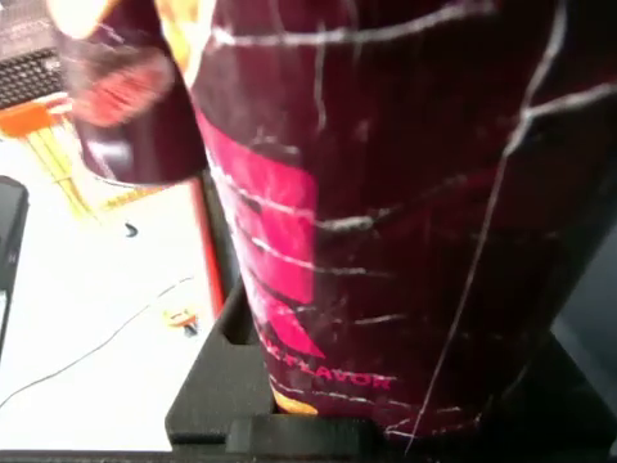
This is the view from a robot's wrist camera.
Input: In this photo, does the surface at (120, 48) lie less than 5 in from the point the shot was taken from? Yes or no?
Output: no
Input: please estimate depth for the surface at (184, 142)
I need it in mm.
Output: Estimated at 204 mm.
